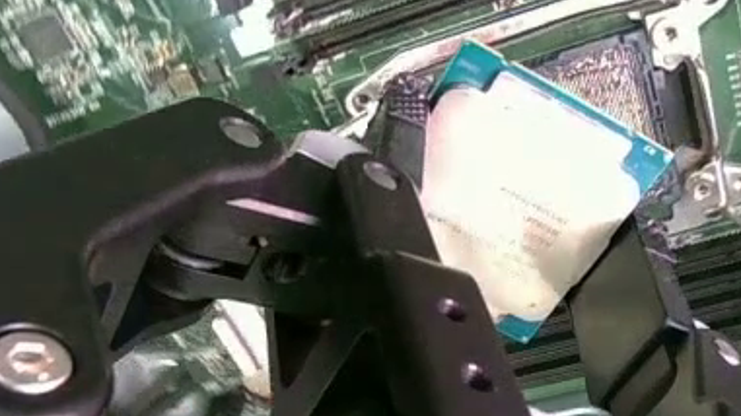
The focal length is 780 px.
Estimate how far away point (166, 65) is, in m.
0.21
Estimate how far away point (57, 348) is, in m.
0.06
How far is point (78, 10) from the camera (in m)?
0.20
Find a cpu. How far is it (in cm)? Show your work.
Location: (529, 193)
Endpoints: (433, 86), (599, 256)
Size in the image = √((599 − 433)² + (256 − 86)²) = 238 px
Actual size ≈ 4.6 cm
Depth = focal length × actual size ÷ size in the image = 780 × 4.6 ÷ 238 = 15.1 cm
